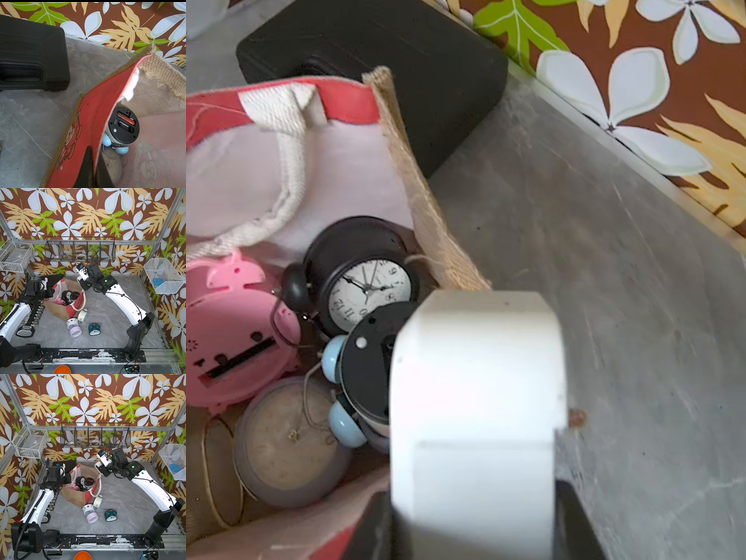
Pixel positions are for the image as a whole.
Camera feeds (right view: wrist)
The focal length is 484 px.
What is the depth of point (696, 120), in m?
0.493
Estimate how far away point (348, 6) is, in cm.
52.9
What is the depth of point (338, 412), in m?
0.335
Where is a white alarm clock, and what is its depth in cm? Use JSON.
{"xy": [472, 447], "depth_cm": 7.8}
